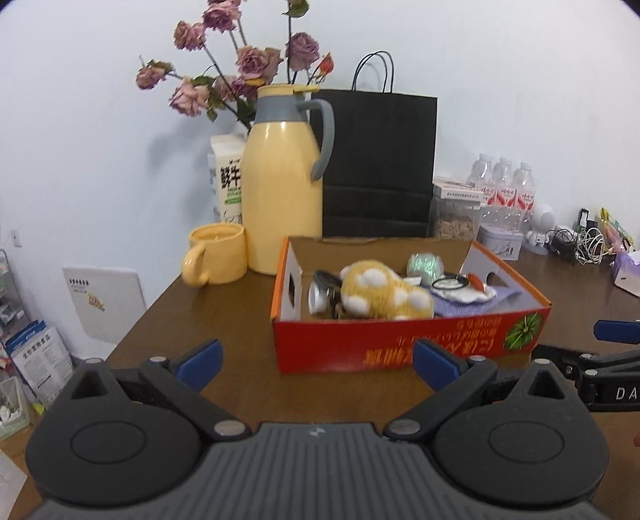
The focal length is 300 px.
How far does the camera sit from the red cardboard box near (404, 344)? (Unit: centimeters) Looking through the camera, the red cardboard box near (404, 344) is about 28.1 centimeters away.
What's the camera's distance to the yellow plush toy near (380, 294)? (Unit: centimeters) Along the camera's viewing axis, the yellow plush toy near (380, 294) is 29.3 centimeters out.
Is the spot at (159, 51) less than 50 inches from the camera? Yes
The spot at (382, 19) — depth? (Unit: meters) The z-distance from the camera to the spot at (382, 19) is 0.509 meters.
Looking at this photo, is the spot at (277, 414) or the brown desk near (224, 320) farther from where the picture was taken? Comparing the brown desk near (224, 320) and the spot at (277, 414), the more distant object is the brown desk near (224, 320).
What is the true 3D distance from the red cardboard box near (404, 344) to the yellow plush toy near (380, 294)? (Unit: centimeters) The distance separating the red cardboard box near (404, 344) and the yellow plush toy near (380, 294) is roughly 5.6 centimeters.
